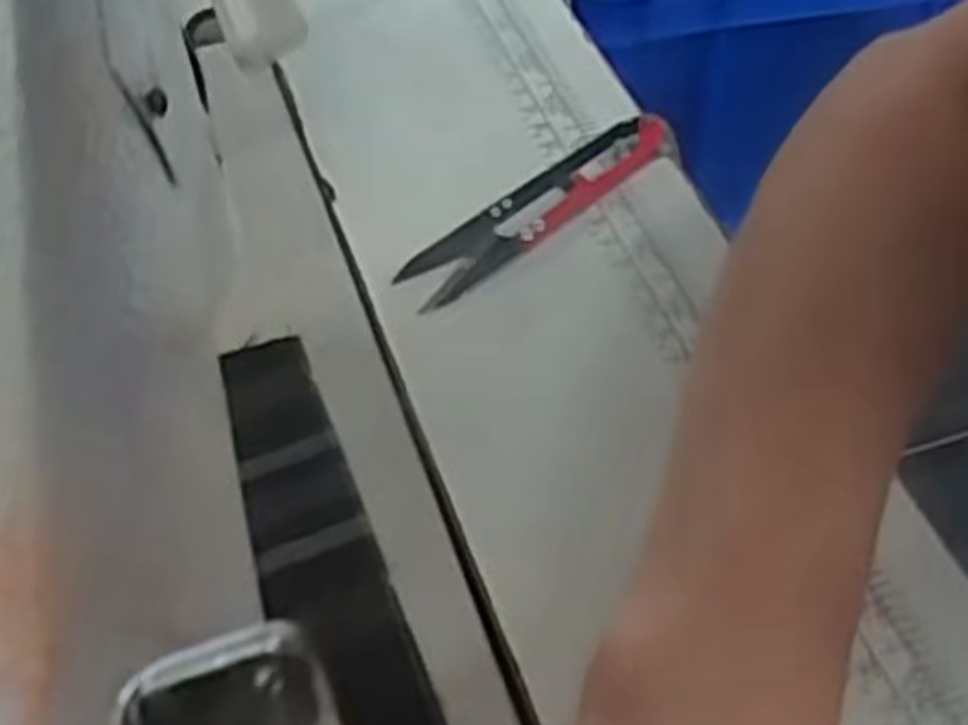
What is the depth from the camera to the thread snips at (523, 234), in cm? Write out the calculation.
Edge pixels: (399, 285), (655, 116)
Real size across the view ≈ 9.8 cm
Apparent size = √((655 - 399)² + (285 - 116)²) = 307 px
Focal length ≈ 1200 px
Distance = focal length · real size / apparent size = 1200 · 9.8 / 307 = 38.3 cm
